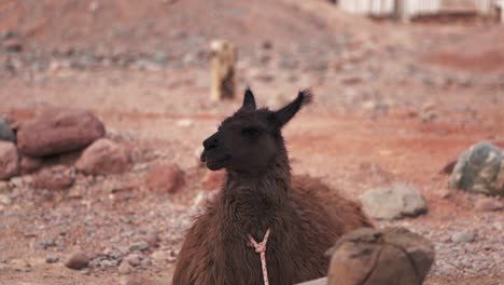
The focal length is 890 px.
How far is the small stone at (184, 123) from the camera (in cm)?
1403.9
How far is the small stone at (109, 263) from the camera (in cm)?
851.2
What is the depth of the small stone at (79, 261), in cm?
833.6
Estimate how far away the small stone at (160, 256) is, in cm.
873.4
